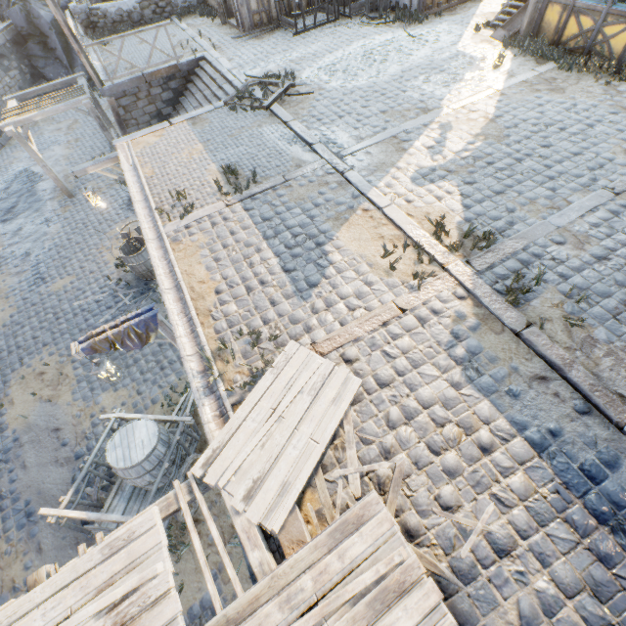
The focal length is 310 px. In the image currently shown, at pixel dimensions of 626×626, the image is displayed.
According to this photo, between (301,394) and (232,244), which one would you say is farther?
(232,244)

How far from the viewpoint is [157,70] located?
1172 centimetres

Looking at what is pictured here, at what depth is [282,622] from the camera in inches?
111

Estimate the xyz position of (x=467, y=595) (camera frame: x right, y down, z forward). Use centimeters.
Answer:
(146, 267, 296)

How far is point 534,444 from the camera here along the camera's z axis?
3.58m

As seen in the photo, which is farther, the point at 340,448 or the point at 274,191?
the point at 274,191

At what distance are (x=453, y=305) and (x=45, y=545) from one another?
930cm

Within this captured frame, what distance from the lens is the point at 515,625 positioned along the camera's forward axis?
2.82 m

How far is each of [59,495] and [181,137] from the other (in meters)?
9.33

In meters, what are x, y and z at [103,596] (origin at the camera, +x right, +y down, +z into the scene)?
(-2.07, 2.80, 3.09)

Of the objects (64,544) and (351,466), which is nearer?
(351,466)

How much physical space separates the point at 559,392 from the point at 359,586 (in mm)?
3178

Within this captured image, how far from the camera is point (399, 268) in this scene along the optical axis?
5203mm

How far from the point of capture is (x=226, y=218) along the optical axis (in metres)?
6.46

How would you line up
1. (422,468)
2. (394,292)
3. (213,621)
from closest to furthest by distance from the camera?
(213,621)
(422,468)
(394,292)

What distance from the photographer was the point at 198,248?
6.05 m

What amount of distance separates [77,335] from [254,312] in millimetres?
7606

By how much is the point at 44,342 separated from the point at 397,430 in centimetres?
1075

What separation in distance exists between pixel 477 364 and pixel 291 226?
4008mm

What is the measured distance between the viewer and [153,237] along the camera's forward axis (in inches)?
251

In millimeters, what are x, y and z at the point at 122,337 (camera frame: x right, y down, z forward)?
(-3381, 443, 5562)

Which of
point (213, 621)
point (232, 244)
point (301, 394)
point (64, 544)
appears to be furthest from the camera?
point (64, 544)

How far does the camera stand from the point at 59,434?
25.6 ft
